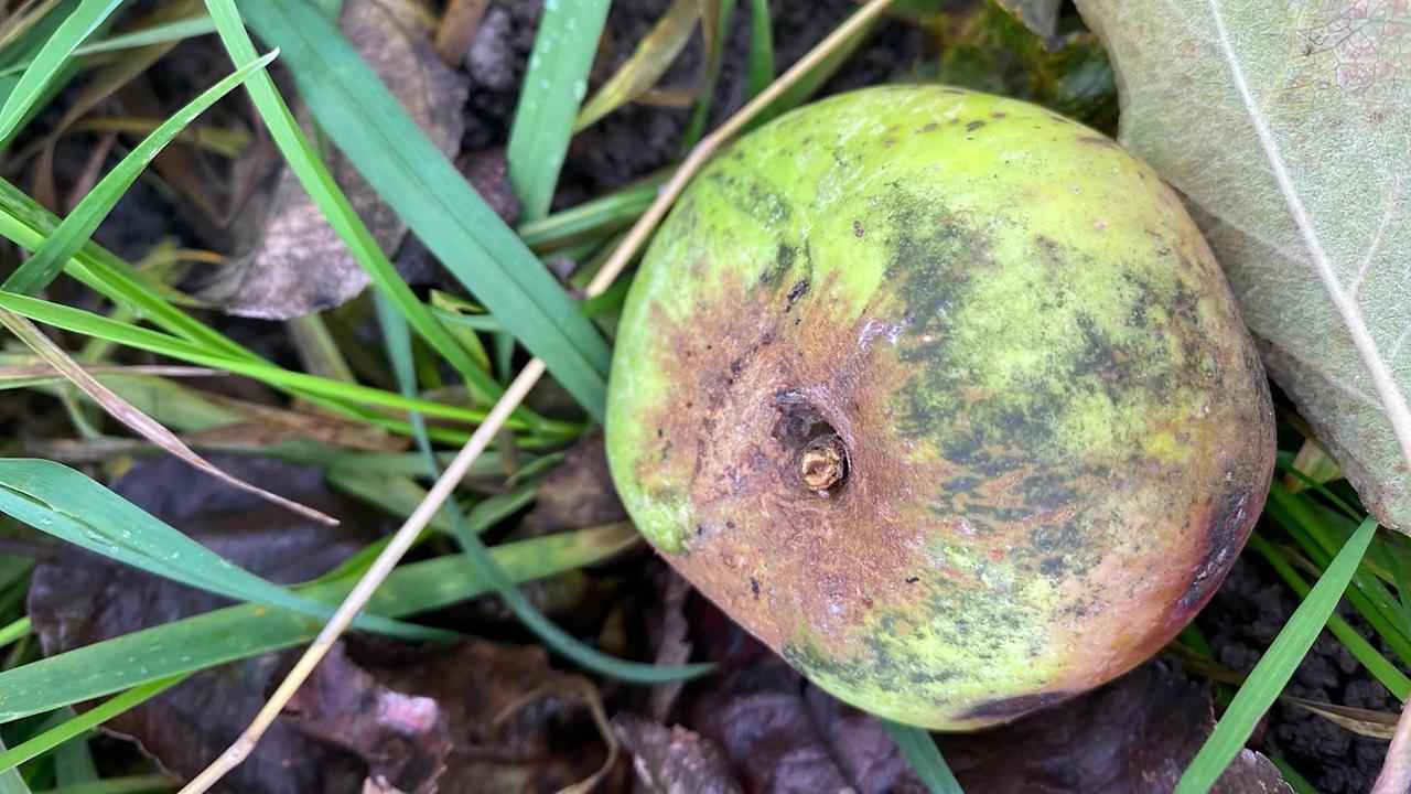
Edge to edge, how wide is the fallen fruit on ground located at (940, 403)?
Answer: 70 mm.
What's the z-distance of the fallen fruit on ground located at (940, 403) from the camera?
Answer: 137 mm.
